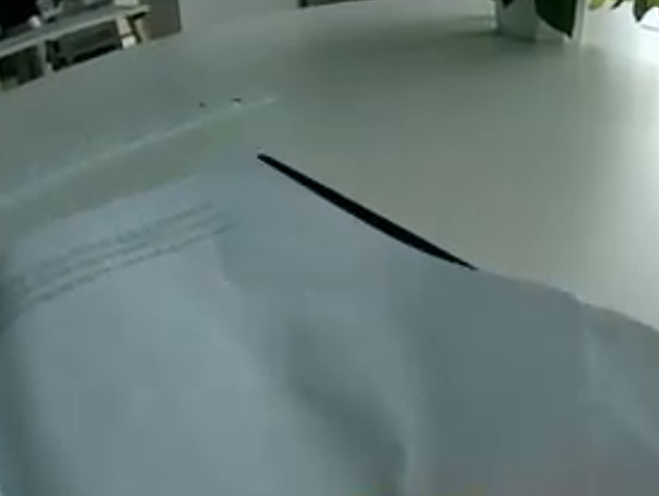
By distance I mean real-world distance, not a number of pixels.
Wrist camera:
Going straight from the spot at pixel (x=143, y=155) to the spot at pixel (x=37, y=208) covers 9.1 centimeters.
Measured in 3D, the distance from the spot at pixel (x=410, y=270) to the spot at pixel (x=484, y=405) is 7.4 centimeters.
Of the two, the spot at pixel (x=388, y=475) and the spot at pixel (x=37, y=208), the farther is the spot at pixel (x=37, y=208).
